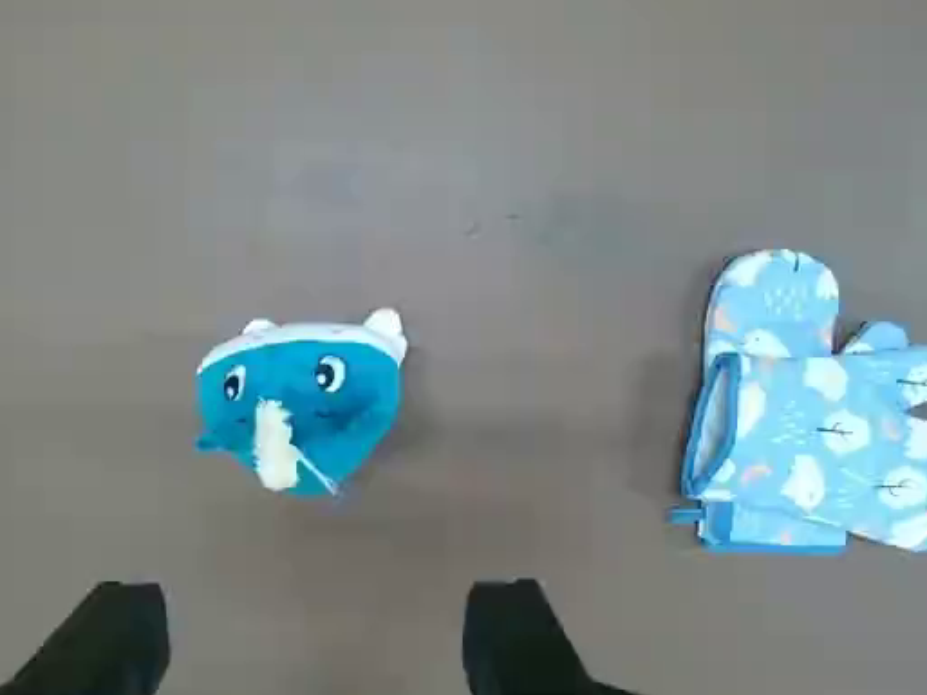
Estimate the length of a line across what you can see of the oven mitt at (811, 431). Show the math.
Actual size ≈ 14.4 cm
Edge pixels: (811, 358), (811, 520)
Size in the image = 520 − 358 = 162 px
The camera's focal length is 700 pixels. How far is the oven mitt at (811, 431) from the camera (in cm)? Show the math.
Distance = focal length × actual size ÷ size in the image = 700 × 14.4 ÷ 162 = 62.2 cm
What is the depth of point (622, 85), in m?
0.574
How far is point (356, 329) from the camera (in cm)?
47.7
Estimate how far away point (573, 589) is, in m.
0.637
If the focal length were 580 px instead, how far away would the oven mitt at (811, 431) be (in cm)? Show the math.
Distance = focal length × actual size ÷ size in the image = 580 × 14.4 ÷ 162 = 51.6 cm
